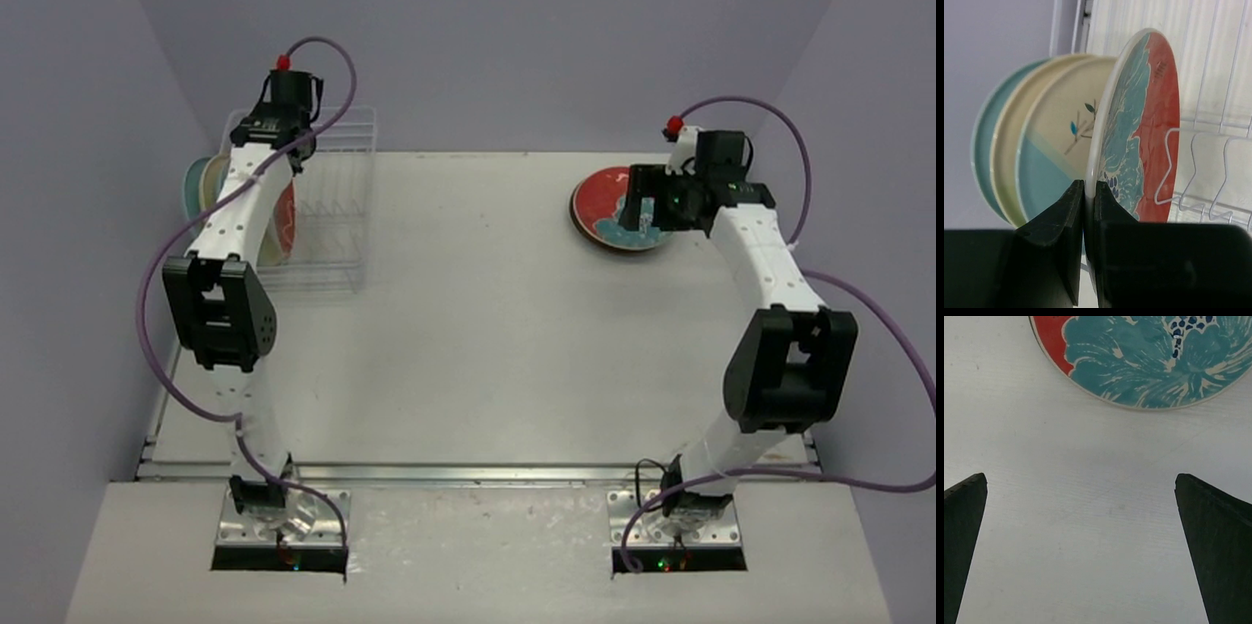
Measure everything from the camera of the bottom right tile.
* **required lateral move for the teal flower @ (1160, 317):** right
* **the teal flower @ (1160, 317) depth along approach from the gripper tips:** 17.3 cm
